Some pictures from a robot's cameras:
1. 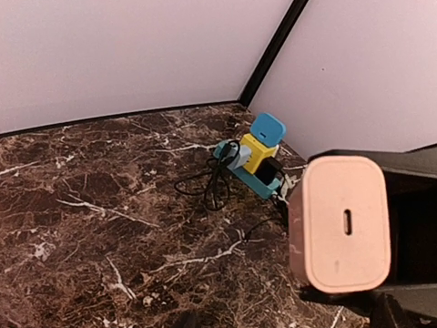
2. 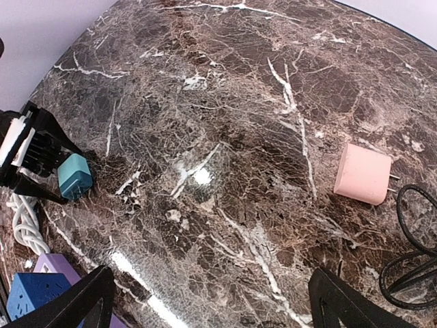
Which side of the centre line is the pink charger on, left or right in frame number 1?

Right.

